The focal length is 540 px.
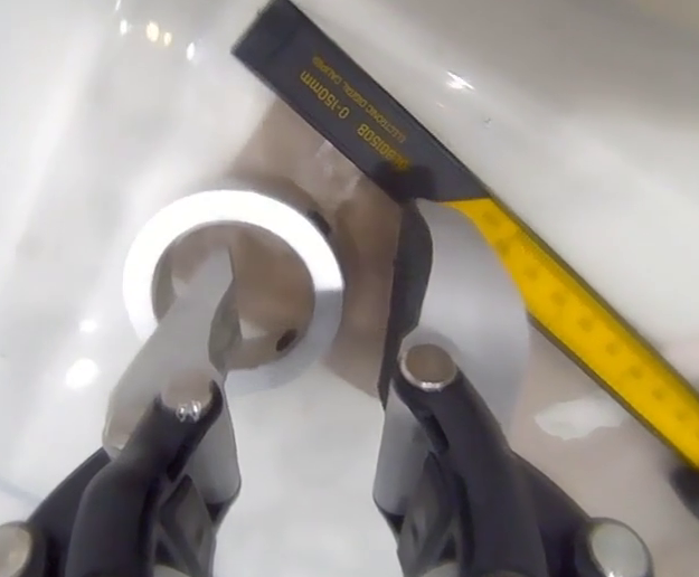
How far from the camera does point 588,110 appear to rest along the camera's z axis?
0.394 ft

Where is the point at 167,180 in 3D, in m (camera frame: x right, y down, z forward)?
(-0.043, -0.025, 0.123)

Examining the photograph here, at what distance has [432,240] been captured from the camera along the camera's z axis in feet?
0.326

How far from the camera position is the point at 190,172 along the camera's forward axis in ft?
0.401

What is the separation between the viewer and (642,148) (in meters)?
0.124

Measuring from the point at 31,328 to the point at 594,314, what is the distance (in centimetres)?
14.2

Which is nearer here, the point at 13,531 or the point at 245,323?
the point at 13,531

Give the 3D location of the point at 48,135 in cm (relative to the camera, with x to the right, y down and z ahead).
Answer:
(-7.0, -3.5, 11.8)

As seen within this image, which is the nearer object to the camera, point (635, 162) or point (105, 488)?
point (105, 488)

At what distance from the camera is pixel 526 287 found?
127 millimetres

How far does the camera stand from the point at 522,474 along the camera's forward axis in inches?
3.08

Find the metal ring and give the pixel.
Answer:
[244,210]

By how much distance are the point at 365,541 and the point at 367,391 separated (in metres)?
0.054

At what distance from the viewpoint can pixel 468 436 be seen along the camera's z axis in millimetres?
80

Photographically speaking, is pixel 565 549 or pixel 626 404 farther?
pixel 626 404

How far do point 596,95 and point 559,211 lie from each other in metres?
0.027

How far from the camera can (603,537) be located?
0.234 ft

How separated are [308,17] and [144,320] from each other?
76 mm
